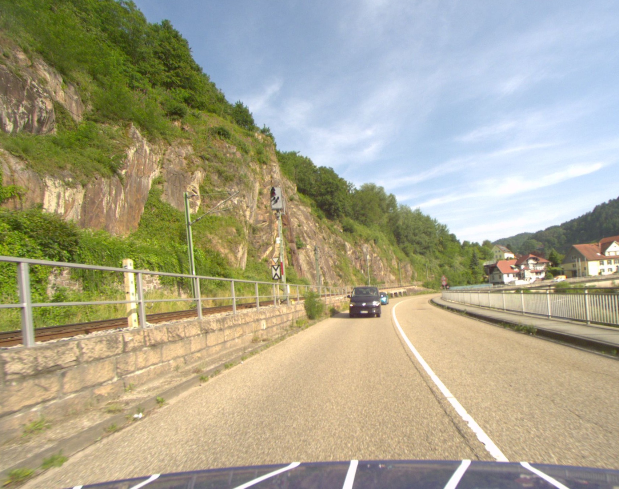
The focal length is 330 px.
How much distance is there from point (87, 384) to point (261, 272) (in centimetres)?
3485

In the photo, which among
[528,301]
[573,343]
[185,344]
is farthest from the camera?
[528,301]

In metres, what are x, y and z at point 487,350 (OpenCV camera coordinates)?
(4.94, 2.87, 8.25)

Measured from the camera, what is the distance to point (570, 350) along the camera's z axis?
24.9 feet

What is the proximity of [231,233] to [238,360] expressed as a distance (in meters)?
29.3

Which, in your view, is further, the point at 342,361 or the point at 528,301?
the point at 528,301

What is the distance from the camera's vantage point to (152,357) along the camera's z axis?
5987 millimetres

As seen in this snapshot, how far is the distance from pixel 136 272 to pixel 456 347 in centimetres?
1712

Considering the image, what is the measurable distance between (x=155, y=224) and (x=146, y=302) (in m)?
18.5

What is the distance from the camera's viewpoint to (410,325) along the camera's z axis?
50.3 feet

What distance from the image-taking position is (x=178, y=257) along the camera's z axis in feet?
74.6

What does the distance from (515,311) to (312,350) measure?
36.9ft

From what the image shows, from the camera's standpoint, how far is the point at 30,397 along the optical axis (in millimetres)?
3933

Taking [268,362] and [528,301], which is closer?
[268,362]

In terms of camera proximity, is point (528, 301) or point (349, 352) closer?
point (349, 352)

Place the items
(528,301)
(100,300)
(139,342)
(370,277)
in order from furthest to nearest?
(370,277) > (100,300) > (528,301) > (139,342)

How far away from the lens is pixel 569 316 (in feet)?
33.7

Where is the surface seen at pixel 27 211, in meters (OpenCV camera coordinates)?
(-12.52, -1.30, 17.33)

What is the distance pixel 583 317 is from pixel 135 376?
12415 mm

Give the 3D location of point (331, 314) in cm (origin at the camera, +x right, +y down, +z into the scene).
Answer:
(156, 464, 2152)

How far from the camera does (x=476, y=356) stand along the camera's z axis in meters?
7.51

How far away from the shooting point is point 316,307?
18992mm

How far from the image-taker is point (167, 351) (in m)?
6.44
